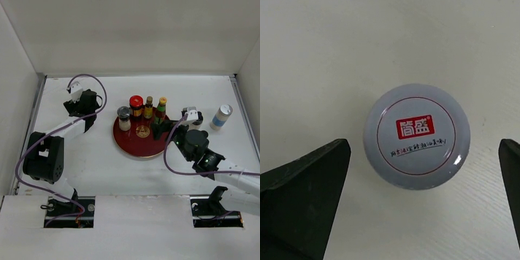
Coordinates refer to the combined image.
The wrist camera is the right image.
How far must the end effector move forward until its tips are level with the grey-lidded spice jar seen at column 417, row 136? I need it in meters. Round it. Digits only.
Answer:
0.01
